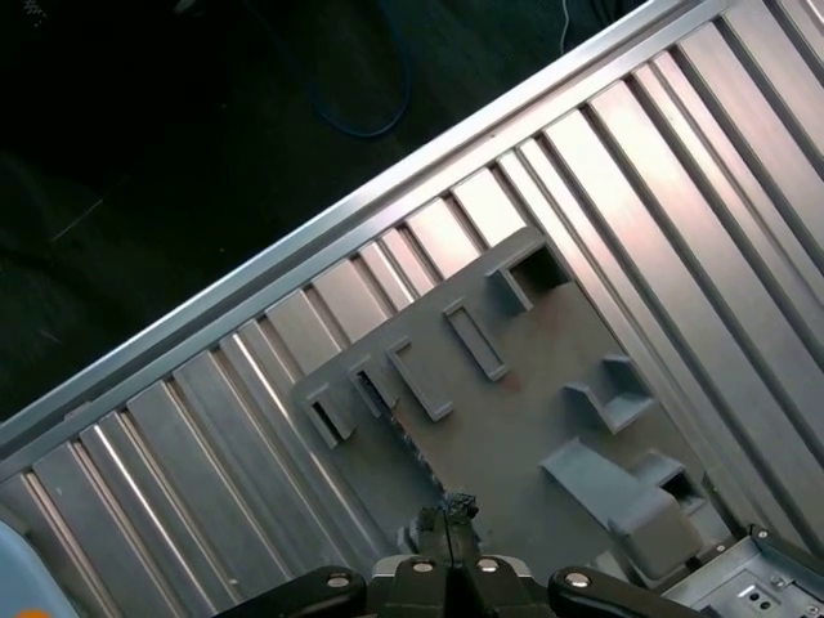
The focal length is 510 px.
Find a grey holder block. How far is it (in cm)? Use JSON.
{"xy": [639, 514], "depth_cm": 21.7}
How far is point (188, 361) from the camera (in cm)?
36.4
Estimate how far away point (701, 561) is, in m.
0.35
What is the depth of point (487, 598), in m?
0.10
